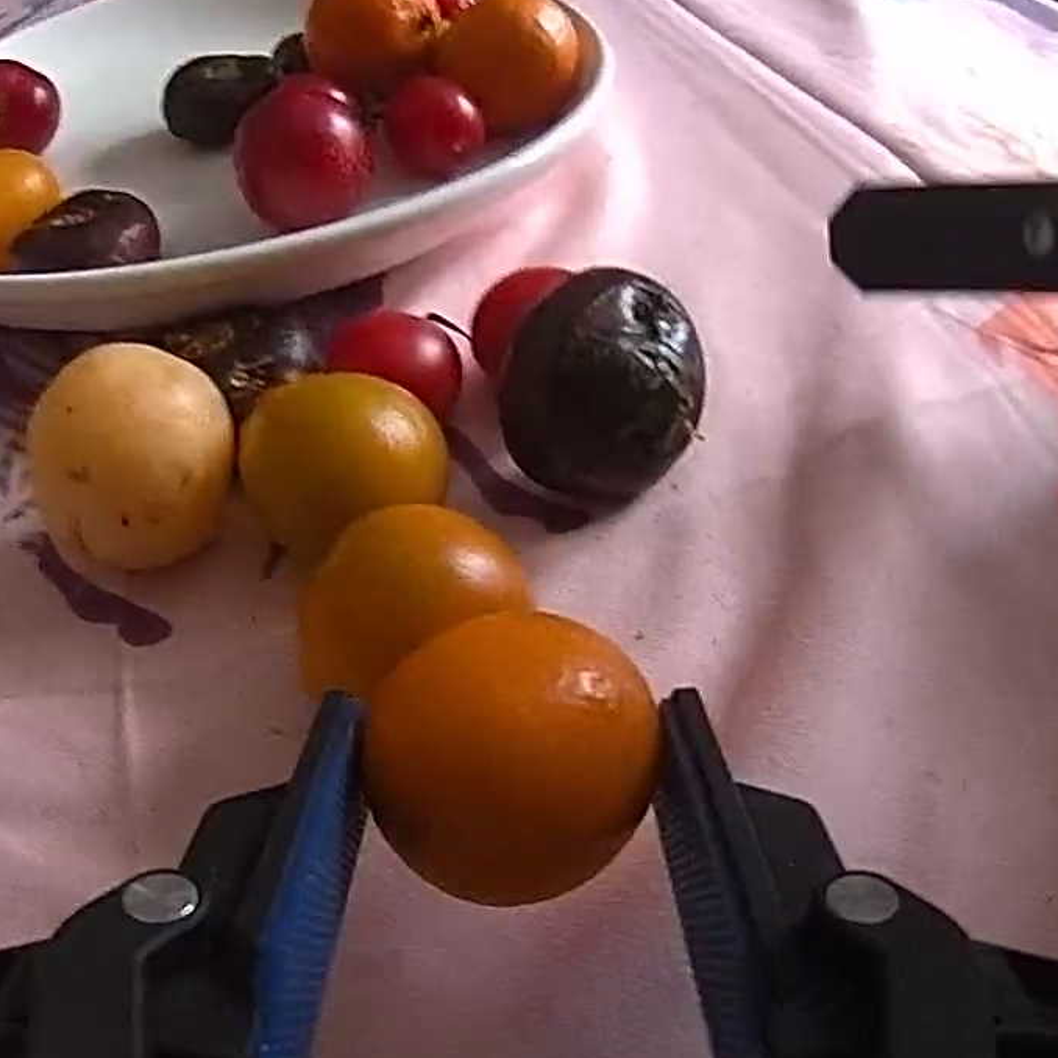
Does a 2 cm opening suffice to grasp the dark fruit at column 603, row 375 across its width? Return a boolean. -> false
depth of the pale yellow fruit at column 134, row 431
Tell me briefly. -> Around 16.3 cm.
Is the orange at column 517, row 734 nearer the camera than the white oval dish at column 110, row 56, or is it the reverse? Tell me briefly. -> The nearer one is the orange.
